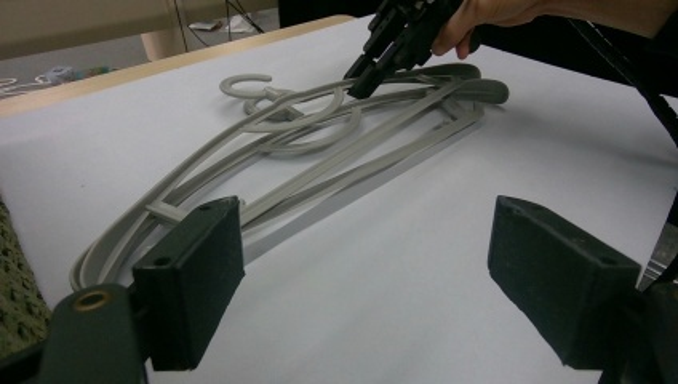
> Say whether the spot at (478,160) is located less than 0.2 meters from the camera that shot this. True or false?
false
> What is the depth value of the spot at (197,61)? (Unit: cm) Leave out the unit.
50.4
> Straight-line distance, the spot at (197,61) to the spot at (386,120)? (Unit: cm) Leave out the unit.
31.6
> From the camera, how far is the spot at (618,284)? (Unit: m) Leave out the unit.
0.065
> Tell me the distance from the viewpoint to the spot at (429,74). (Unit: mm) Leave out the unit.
398
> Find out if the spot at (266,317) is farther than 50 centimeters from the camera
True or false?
false
